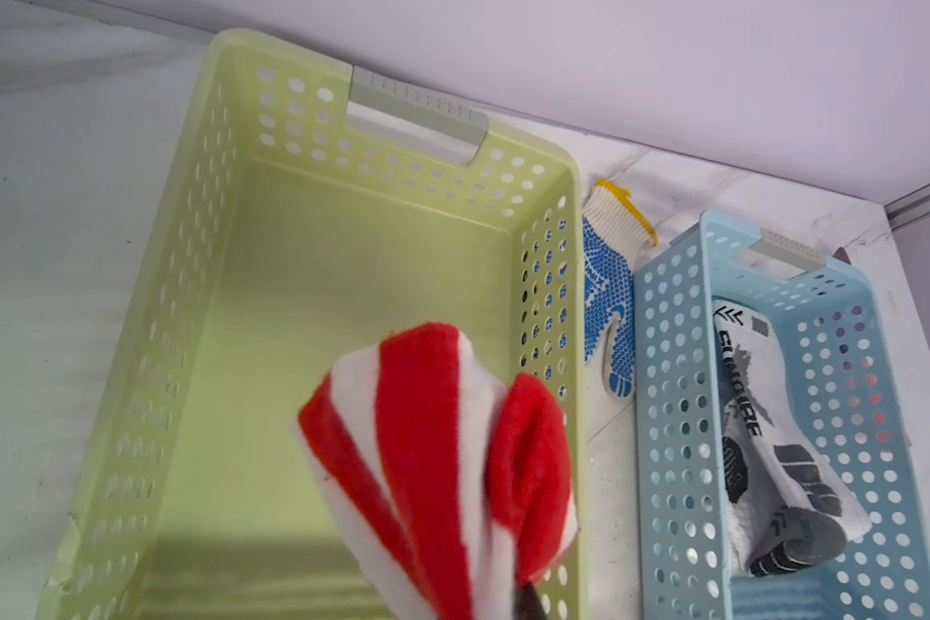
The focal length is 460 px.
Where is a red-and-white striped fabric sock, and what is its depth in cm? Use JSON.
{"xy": [436, 451], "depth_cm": 8.0}
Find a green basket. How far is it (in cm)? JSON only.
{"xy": [326, 236], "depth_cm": 30.2}
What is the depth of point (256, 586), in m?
0.239
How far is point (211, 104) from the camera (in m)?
0.221
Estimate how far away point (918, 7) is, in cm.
37.2
